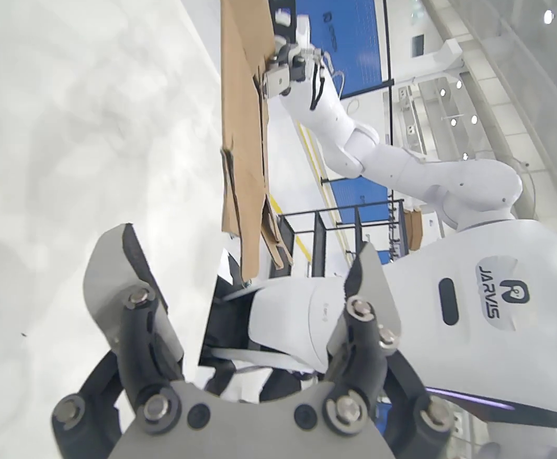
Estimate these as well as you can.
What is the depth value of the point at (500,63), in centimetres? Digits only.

416.8

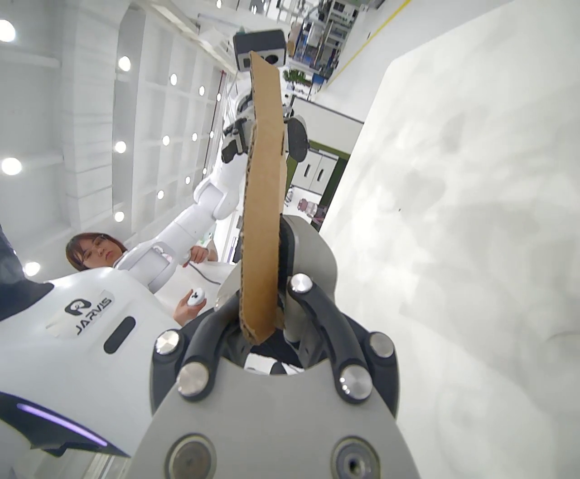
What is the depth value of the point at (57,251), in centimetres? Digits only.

359.4

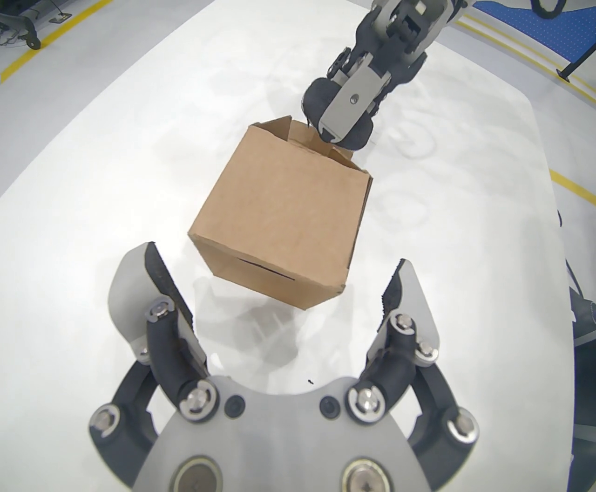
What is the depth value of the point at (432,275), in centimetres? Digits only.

21.4

